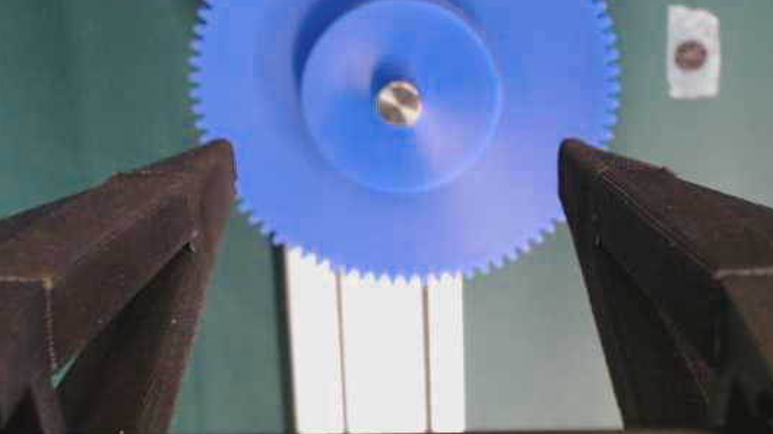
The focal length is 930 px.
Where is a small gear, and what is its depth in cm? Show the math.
Location: (405, 40)
Edge pixels: (192, 74), (617, 74)
Apparent span = 617 − 192 = 425 px
Physical span ≈ 12.5 cm
Depth = focal length × physical span ÷ apparent span = 930 × 12.5 ÷ 425 = 27.4 cm
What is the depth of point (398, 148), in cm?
26.7
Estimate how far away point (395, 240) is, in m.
0.28
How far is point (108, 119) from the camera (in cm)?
34.9
